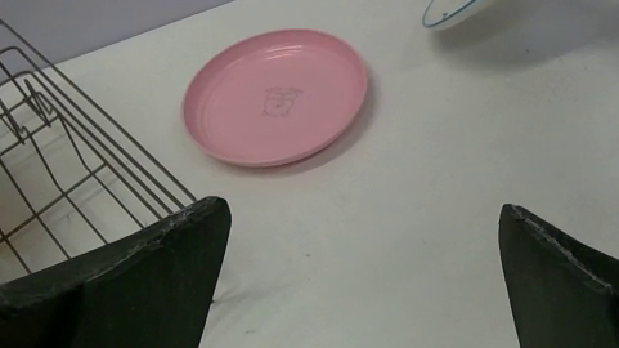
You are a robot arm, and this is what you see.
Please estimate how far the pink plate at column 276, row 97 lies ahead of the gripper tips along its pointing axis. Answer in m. Around 0.32 m to go.
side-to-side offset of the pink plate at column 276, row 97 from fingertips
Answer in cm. Close to 11 cm to the left.
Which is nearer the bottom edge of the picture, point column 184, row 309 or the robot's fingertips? Point column 184, row 309 is nearer the bottom of the picture than the robot's fingertips.
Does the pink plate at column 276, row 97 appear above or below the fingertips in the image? The pink plate at column 276, row 97 appears above the fingertips in the image.
